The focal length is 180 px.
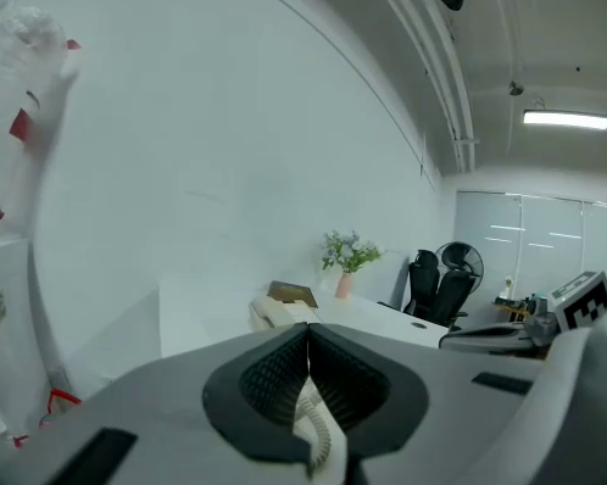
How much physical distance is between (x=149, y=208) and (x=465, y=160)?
3.503 metres

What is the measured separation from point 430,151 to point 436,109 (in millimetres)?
648

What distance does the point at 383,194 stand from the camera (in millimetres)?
1237

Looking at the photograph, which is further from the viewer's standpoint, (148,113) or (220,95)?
(220,95)

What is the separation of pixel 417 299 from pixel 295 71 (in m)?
2.017

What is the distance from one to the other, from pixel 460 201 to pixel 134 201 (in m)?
3.591

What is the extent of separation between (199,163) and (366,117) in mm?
1053

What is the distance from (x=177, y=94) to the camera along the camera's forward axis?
397 mm

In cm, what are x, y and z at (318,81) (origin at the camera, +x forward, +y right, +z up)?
(72.4, 7.5, 80.0)

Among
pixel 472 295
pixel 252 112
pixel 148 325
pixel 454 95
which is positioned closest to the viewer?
pixel 148 325

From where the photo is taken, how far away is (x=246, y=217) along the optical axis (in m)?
0.630

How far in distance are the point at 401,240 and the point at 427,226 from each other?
36.08 inches

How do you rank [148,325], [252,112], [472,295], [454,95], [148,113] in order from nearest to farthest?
1. [148,113]
2. [148,325]
3. [252,112]
4. [454,95]
5. [472,295]

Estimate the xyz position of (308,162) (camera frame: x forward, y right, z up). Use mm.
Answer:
(767, 24, 352)

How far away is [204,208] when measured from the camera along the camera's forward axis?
20.92 inches

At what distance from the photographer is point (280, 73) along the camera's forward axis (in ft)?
1.955

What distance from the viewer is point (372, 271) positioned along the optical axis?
1.285 m

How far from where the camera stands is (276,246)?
2.390 feet

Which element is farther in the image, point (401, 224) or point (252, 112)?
point (401, 224)

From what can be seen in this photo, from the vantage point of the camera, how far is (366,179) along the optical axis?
1.075 meters

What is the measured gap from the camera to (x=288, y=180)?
71.4cm

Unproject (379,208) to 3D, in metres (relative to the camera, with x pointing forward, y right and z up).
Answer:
(1.223, 0.535, 0.232)

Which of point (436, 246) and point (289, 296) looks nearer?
point (289, 296)
